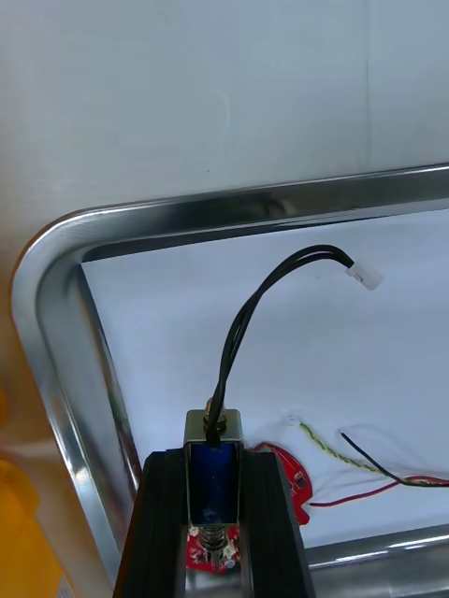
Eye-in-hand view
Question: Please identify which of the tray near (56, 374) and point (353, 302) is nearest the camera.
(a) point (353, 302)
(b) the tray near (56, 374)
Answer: b

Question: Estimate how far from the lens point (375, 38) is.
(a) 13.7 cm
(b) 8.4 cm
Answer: a

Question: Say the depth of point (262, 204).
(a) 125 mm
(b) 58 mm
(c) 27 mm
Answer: a

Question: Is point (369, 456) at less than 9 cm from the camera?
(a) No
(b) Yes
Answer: a

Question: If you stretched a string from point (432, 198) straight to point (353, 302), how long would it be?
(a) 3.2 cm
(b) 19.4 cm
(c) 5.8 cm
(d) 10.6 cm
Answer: c

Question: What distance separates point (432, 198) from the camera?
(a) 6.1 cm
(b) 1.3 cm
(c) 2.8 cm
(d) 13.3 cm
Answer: d

